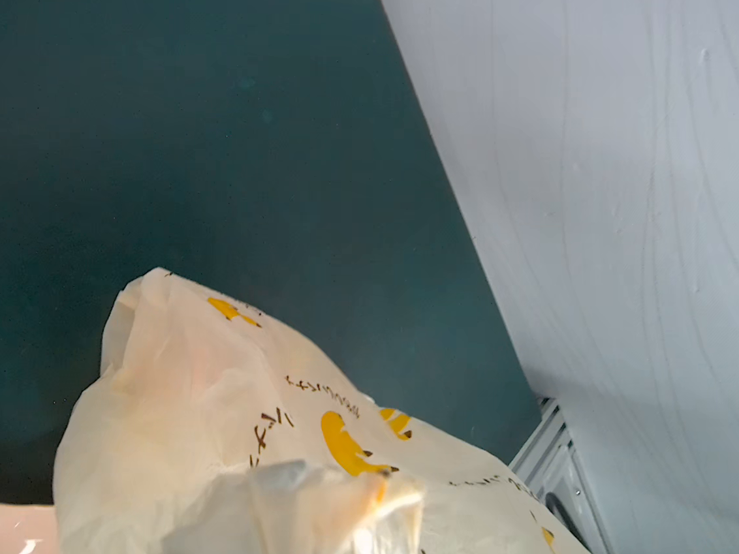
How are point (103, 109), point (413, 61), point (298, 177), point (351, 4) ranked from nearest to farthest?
point (103, 109) → point (298, 177) → point (351, 4) → point (413, 61)

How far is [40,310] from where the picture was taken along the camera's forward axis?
305 millimetres

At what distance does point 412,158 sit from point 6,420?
0.562m

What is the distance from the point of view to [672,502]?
0.777 metres

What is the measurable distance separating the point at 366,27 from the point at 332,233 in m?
0.312

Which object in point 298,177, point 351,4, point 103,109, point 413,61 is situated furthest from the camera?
point 413,61

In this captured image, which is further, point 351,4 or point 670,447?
point 670,447

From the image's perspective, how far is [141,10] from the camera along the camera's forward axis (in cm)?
39.2

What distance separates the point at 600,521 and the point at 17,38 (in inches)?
40.91

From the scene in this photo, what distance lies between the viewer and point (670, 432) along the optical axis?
2.405 feet

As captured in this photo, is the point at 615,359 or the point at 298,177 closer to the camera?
the point at 298,177

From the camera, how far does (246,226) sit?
1.460ft

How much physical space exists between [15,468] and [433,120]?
2.219 ft

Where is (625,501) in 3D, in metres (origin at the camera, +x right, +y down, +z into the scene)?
(0.395, 0.334, 0.820)

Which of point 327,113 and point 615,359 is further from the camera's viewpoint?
point 615,359

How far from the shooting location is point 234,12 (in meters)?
0.471

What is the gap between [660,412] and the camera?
728 millimetres

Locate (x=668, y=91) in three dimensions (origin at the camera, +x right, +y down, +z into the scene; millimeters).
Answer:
(331, -201, 567)

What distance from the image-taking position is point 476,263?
72.4 cm

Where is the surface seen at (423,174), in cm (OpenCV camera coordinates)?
(7.2, -14.3, 66.8)

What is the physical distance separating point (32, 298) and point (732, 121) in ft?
2.340

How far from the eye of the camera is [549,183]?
2.217ft

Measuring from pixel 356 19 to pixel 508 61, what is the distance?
217 millimetres
